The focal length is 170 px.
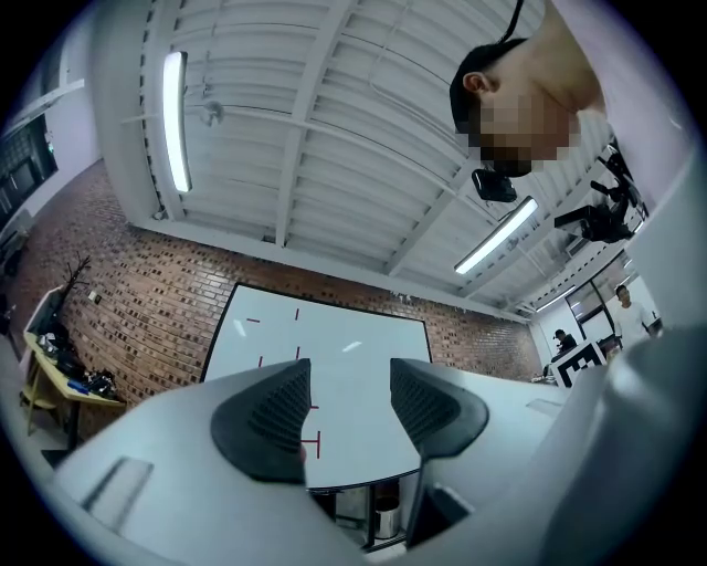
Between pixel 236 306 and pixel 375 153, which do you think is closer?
pixel 236 306

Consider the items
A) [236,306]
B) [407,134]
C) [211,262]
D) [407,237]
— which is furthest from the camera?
[407,237]

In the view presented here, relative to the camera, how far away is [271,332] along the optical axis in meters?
0.715

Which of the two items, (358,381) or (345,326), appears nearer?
(358,381)

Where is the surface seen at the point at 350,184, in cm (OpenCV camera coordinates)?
(-2.6, -97.3, 152.3)

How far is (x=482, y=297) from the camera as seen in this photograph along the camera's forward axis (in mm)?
3212

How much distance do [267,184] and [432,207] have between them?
1783 mm

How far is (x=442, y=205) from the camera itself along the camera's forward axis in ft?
5.027

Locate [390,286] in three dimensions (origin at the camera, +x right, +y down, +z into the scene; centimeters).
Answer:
(50.6, 7.2, 224.0)

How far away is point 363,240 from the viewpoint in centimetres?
210.4

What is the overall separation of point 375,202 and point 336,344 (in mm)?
1495

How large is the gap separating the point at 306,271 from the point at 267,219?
0.810 meters

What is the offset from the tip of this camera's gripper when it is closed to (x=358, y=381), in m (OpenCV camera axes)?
(0.016, 0.430, 0.620)

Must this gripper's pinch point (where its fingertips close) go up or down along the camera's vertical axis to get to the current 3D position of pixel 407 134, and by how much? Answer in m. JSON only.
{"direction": "up", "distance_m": 1.323}

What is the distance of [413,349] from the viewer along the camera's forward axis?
0.946m

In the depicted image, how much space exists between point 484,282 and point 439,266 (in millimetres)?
1077

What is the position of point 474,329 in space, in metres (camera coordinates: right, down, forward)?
(2.075, 0.832, 2.435)

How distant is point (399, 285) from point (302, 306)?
173.9 centimetres

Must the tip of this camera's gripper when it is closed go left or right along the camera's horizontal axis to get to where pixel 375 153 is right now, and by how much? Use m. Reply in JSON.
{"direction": "right", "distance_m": 0.187}

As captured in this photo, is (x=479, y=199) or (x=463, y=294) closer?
(x=479, y=199)

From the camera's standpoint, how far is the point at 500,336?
270.3 centimetres

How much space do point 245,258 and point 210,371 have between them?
1.427 meters

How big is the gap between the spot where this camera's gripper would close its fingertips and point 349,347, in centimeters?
76.3

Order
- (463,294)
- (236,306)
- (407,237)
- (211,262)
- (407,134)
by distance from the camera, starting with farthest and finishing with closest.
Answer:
(463,294), (407,237), (211,262), (407,134), (236,306)

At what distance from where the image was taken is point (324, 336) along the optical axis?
2.634 ft

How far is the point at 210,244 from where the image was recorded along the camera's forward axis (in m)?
1.542

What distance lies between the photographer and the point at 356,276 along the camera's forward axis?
6.890 ft
